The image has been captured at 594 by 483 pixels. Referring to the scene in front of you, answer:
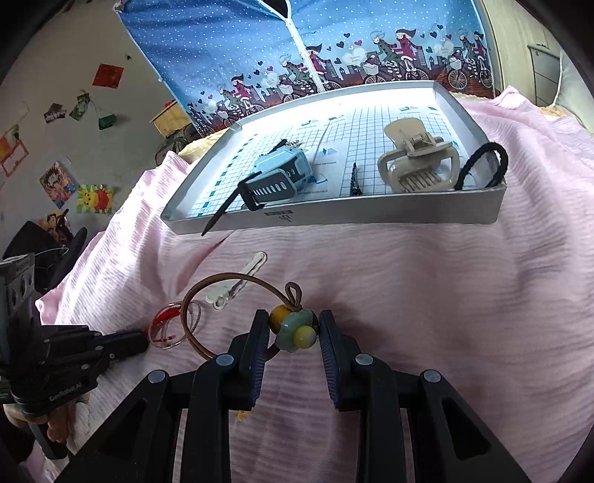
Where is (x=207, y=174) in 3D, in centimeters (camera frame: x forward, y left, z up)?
(31.8, 13.2, 12.9)

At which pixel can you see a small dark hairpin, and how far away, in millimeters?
[355, 180], 183 millimeters

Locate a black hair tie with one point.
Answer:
(483,165)

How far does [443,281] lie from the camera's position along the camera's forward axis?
0.106m

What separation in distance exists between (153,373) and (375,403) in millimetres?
74

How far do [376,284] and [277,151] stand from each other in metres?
0.144

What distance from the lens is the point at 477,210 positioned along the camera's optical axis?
107 millimetres

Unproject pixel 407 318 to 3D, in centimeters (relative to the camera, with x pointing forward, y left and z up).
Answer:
(10.4, -5.8, -3.1)

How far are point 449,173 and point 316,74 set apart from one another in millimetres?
851

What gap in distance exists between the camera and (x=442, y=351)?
8.5 centimetres

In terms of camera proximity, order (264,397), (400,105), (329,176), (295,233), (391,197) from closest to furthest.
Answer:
(264,397) < (391,197) < (295,233) < (329,176) < (400,105)

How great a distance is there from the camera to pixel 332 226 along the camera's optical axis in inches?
6.53

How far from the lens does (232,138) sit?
35.6 cm

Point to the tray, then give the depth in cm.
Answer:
(371,214), 14.4 cm

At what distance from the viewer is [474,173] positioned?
0.438 feet

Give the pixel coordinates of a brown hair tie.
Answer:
[223,282]

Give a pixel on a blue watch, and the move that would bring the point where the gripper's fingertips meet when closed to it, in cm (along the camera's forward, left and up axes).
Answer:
(282, 175), offset (-1.5, 0.7, 8.0)

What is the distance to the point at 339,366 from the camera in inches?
2.95

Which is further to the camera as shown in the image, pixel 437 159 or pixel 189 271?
pixel 189 271

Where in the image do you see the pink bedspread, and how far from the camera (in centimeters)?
(427,297), 10.5 centimeters

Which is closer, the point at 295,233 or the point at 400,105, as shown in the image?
the point at 295,233

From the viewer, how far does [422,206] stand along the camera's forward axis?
124 millimetres

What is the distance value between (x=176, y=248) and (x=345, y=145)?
0.226m
